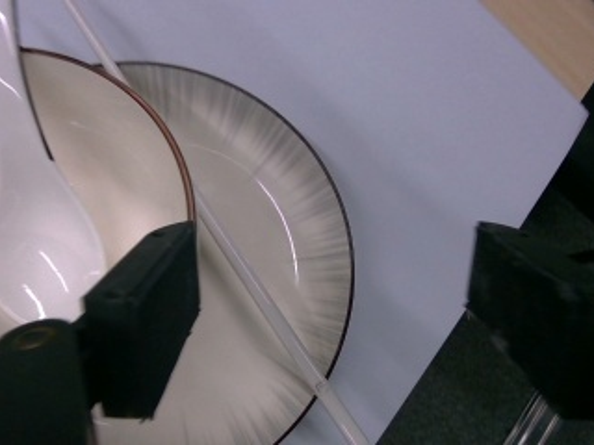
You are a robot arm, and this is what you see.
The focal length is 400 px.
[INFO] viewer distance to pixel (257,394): 18.0 centimeters
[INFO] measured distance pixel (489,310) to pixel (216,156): 14.2 centimeters
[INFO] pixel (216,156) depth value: 19.5 centimeters
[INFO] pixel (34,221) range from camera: 15.2 centimeters
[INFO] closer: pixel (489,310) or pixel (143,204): pixel (489,310)
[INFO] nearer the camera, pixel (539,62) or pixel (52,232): pixel (52,232)
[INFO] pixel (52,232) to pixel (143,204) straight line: 3.5 centimeters
